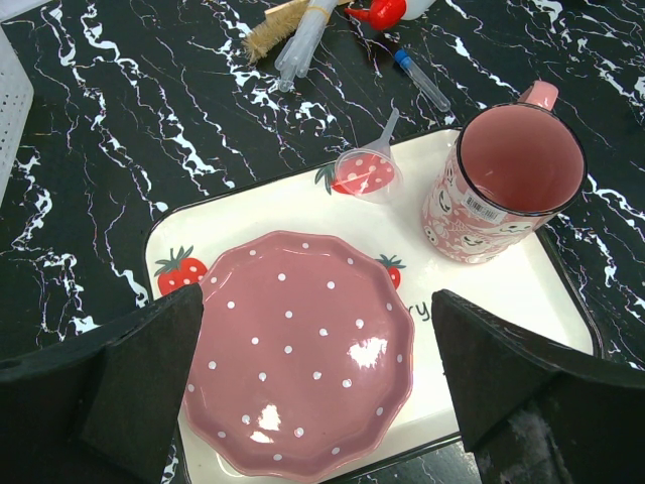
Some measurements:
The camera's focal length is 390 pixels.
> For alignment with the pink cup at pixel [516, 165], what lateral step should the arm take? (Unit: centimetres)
right: 15.4
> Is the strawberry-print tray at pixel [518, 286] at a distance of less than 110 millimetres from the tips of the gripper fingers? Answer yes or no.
no
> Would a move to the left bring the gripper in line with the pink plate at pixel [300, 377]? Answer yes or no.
yes
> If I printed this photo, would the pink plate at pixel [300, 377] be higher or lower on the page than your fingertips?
lower
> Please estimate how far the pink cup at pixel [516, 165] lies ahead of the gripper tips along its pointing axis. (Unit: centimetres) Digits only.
16.9
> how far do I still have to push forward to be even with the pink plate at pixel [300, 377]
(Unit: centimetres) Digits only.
4.4
